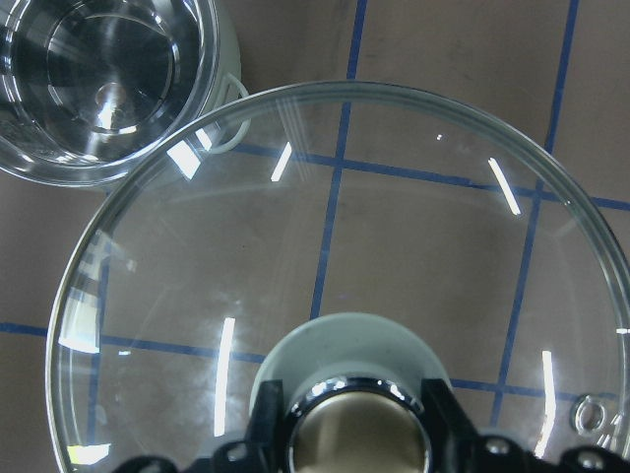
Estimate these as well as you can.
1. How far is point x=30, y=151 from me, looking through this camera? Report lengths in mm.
395 mm
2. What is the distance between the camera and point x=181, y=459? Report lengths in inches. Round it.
9 in
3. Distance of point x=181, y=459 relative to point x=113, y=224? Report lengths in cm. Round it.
12 cm
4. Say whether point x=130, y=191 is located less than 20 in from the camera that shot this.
yes
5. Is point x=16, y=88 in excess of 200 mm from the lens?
yes
